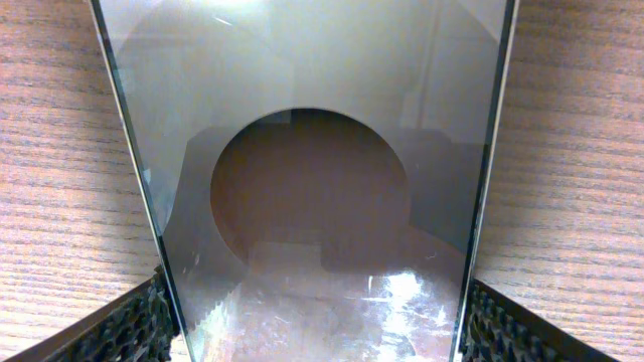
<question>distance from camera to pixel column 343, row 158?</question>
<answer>2.8 in</answer>
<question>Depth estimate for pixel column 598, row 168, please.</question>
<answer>3.1 in</answer>
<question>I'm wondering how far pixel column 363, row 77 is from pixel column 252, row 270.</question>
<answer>2.1 in</answer>
